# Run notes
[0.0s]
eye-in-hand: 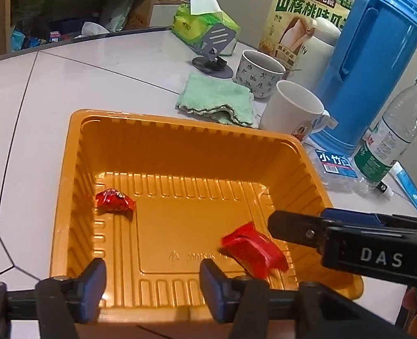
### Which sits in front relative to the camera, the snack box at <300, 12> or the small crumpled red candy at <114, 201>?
The small crumpled red candy is nearer.

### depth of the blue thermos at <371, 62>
Roughly 42.0cm.

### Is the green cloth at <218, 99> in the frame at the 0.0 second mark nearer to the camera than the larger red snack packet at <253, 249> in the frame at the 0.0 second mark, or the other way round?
The larger red snack packet is nearer.

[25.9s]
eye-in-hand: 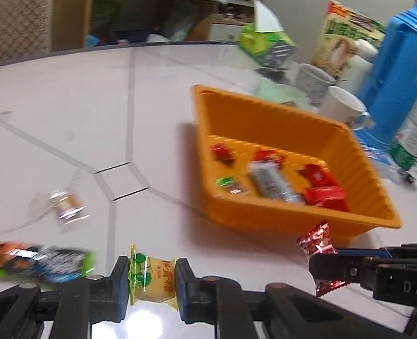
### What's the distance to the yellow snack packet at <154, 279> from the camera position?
Depth: 13.0cm.

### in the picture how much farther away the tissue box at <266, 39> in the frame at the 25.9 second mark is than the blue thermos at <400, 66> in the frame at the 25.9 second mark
Roughly 22.7cm.

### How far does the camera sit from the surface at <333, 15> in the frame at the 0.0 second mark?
55.9cm or so.

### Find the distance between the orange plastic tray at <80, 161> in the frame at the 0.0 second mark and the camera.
It's about 25.5cm away.

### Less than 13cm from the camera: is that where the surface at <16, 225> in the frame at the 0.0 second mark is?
no

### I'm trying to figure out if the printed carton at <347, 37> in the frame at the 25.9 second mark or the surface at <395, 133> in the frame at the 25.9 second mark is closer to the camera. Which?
Looks like the surface at <395, 133> in the frame at the 25.9 second mark.

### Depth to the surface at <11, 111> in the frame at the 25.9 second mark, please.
36.5cm or so.

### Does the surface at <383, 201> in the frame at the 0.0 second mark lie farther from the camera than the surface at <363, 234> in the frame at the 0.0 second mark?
yes

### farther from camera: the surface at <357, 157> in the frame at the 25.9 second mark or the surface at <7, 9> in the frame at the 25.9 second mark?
The more distant is the surface at <7, 9> in the frame at the 25.9 second mark.

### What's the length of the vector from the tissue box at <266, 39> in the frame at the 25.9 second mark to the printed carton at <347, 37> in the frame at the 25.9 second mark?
Around 22.0cm.

